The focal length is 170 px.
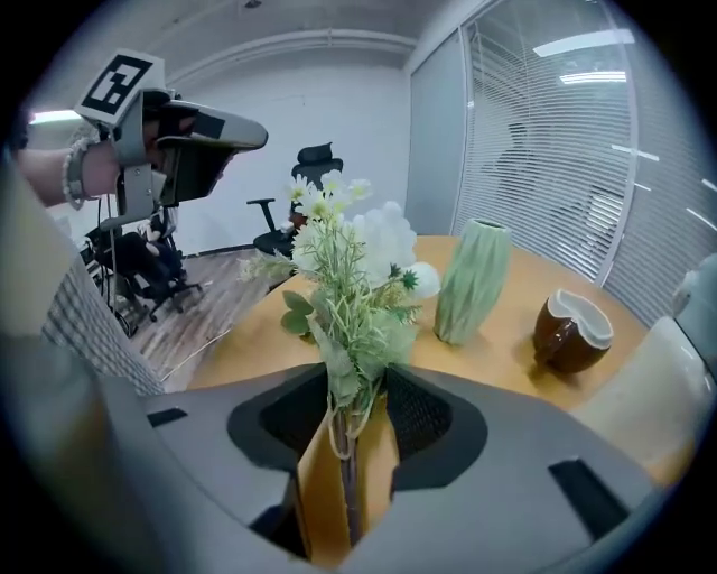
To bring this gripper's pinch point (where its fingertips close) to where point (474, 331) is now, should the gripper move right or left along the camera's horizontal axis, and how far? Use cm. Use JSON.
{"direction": "right", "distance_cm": 12.0}

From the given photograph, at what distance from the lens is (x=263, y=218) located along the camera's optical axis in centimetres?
221.8

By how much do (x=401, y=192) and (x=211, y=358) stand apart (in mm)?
2456

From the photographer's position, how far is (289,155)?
181.7 centimetres

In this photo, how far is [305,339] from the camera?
16.9 cm

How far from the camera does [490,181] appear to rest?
0.810 meters

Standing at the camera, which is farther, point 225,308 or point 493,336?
point 225,308

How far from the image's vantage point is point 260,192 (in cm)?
201.7

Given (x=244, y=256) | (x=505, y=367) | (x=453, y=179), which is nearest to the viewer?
(x=505, y=367)

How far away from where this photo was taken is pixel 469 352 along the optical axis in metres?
0.147

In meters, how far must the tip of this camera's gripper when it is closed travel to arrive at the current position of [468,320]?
0.111

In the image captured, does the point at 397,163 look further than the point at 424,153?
Yes

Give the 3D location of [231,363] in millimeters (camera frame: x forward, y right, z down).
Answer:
(136, -129, 81)

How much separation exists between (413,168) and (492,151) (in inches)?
47.07

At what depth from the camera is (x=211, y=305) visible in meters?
1.292

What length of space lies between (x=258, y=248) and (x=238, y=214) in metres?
1.698

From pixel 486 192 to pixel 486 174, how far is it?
0.119 m

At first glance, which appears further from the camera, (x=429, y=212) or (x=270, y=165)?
(x=270, y=165)

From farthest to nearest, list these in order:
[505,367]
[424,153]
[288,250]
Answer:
[424,153]
[288,250]
[505,367]

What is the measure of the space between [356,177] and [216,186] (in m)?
2.061

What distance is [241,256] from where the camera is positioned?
88.54 inches

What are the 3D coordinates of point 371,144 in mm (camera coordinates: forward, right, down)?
(1787, 142, -1751)

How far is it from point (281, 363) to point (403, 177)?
8.004ft

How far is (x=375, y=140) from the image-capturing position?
5.783 feet

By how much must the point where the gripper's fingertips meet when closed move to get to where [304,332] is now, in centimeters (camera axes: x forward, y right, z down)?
(6.6, -5.3, 0.0)

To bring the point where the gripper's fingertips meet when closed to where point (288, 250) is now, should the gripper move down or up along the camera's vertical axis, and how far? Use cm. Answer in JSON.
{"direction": "up", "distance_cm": 25.2}

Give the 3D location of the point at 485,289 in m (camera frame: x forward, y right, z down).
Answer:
(0.119, 0.102, 0.006)
